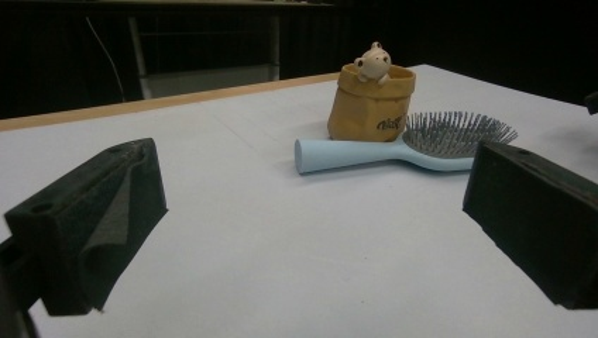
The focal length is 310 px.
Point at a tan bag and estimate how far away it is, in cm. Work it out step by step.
Pixel: (368, 116)
Edges: (336, 95), (407, 113)
Apparent size = √((407 − 336)² + (113 − 95)²) = 73 px
Physical size ≈ 7.5 cm
Distance = focal length × physical size / apparent size = 310 × 7.5 / 73 = 31.8 cm
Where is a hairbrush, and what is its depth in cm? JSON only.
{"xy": [436, 142], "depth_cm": 29.4}
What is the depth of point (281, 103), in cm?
43.8
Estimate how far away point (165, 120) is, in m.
0.37
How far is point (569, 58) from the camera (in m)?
0.68
